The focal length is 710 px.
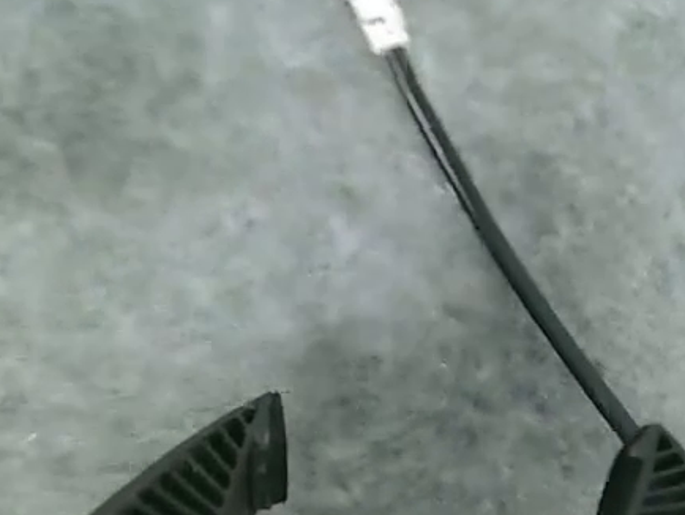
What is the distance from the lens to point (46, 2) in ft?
0.55

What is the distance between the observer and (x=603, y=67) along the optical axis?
19.9cm

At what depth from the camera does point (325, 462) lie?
0.16m

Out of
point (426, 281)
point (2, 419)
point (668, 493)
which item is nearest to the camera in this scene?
point (668, 493)

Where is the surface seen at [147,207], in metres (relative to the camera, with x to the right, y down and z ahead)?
(-0.045, -0.011, 0.164)

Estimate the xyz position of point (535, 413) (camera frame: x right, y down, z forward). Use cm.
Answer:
(4.7, 3.8, 17.5)

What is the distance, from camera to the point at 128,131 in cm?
16.7

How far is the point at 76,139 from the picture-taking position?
16.4cm

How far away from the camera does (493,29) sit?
0.19 metres

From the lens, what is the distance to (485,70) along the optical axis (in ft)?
0.62

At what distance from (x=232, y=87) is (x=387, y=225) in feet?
0.16

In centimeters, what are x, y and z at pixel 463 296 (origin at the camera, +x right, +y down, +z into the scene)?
(3.0, 1.0, 17.7)

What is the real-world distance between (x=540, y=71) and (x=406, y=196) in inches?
2.05

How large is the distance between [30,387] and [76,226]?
37 mm

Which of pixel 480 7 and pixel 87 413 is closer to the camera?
pixel 87 413

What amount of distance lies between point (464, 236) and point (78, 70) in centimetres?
10.0

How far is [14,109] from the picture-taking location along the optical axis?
162 millimetres

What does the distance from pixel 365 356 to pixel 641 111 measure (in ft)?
0.34

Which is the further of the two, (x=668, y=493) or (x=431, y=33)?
(x=431, y=33)

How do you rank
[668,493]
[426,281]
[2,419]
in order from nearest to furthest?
1. [668,493]
2. [2,419]
3. [426,281]

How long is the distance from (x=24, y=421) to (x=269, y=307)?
0.06 metres

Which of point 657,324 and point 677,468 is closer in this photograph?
point 677,468

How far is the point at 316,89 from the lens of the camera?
0.18m
